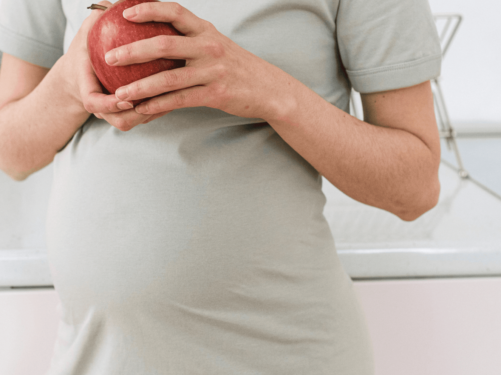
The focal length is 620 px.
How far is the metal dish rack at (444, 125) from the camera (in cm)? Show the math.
Endpoints: (460, 14), (460, 177)
True size: about 30.9 cm
Size in the image = 177 - 14 = 163 px
Depth = focal length * true size / size in the image = 620 * 30.9 / 163 = 117.5 cm
